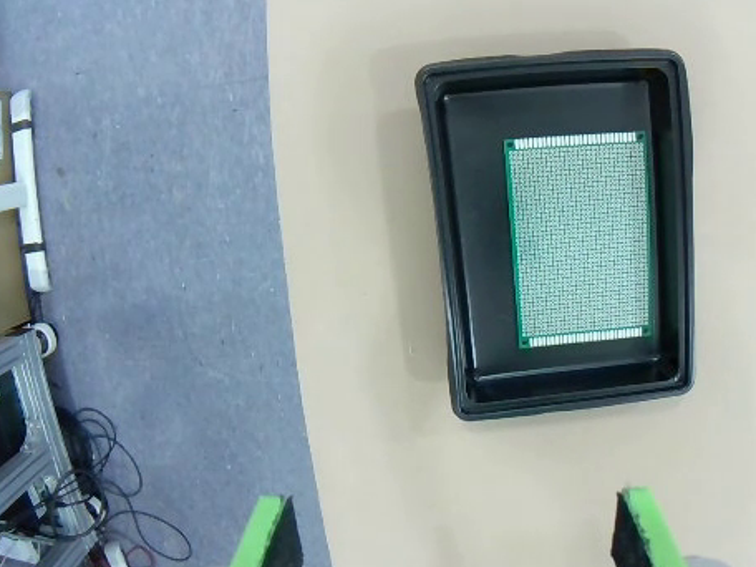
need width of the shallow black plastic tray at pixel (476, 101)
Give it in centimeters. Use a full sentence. The shallow black plastic tray at pixel (476, 101) is roughly 13.3 centimeters across.
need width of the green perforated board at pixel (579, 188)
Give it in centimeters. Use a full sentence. The green perforated board at pixel (579, 188) is roughly 8.0 centimeters across.
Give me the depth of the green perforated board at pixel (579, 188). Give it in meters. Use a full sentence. In camera coordinates, the green perforated board at pixel (579, 188) has a depth of 0.320 meters.
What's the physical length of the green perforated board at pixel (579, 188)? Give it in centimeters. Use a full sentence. The overall length of the green perforated board at pixel (579, 188) works out to 11.9 centimeters.
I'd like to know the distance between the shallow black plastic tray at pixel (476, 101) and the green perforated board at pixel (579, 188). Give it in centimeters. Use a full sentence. The estimated distance from the green perforated board at pixel (579, 188) to the shallow black plastic tray at pixel (476, 101) is 7.4 centimeters.
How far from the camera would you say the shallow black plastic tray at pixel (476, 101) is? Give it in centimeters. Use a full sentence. The shallow black plastic tray at pixel (476, 101) is at a depth of 30.6 centimeters.
